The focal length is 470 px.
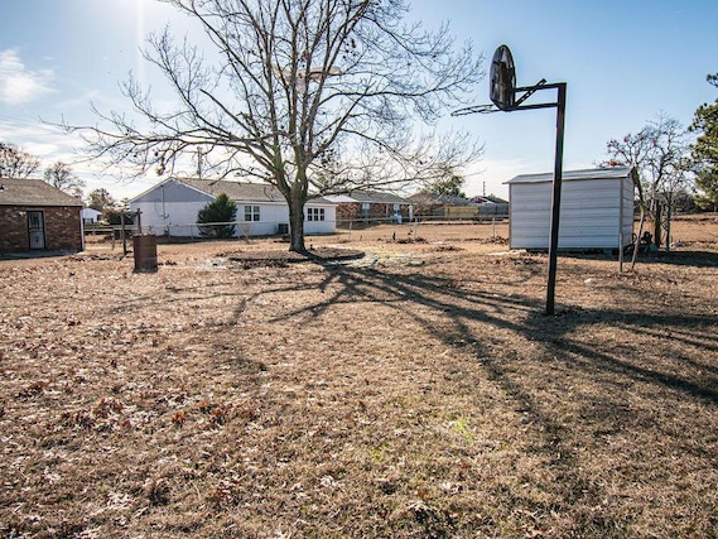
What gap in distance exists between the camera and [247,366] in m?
5.09

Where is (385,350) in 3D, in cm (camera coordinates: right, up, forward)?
(32, -96, 559)

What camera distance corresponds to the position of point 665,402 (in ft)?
12.8

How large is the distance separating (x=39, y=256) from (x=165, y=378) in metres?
18.7

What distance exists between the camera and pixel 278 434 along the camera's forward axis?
353 cm

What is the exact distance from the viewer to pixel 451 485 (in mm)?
2838

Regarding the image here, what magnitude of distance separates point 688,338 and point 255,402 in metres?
5.18

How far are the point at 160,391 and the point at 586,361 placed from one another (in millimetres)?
4327

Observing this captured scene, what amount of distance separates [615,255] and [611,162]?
10432 millimetres

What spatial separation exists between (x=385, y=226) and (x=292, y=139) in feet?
93.2

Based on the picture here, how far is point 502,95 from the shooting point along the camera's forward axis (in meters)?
6.72

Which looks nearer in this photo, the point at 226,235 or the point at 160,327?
the point at 160,327

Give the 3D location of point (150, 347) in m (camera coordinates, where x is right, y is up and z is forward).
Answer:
(-2.59, -0.97, 5.85)

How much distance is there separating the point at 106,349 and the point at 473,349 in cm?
450

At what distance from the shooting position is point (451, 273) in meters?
12.1

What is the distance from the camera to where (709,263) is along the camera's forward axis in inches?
494

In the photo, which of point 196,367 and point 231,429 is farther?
point 196,367

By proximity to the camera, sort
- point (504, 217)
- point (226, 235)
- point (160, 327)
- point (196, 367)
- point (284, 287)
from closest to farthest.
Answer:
1. point (196, 367)
2. point (160, 327)
3. point (284, 287)
4. point (226, 235)
5. point (504, 217)

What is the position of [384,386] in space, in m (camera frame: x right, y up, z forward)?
(0.24, -1.11, 4.42)

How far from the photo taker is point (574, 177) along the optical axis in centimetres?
1529

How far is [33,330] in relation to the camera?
6786 millimetres

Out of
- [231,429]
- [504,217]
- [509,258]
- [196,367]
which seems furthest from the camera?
[504,217]

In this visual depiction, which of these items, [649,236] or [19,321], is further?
[649,236]
